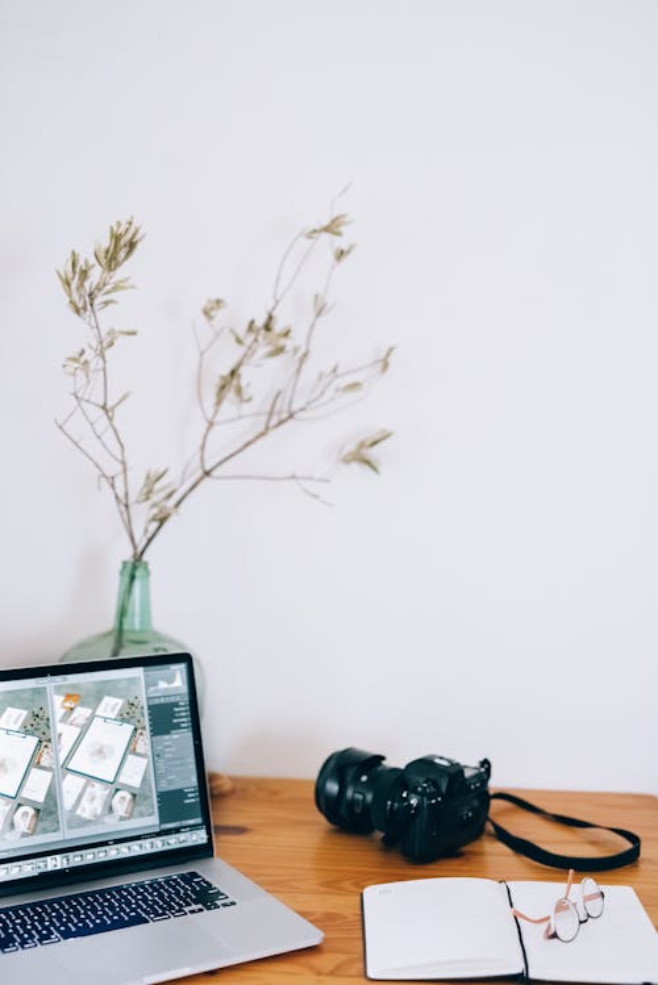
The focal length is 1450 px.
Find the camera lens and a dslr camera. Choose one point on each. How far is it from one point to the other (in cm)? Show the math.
Camera lens: pixel (361, 792), depth ≈ 150.8 cm
Dslr camera: pixel (405, 801), depth ≈ 146.7 cm
Difference in the image plane ≈ 4.4 cm
Depth difference = 150.8 − 146.7 = 4.1 cm
Distance = √(difference in the image plane² + depth difference²) = √(4.4² + 4.1²) = 6.0 cm
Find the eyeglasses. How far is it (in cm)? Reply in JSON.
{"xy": [570, 910], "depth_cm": 132.1}
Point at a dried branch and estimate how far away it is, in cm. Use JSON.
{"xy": [209, 382], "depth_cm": 171.9}
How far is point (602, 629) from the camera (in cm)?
168.4
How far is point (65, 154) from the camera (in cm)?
171.9
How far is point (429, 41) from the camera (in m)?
1.676
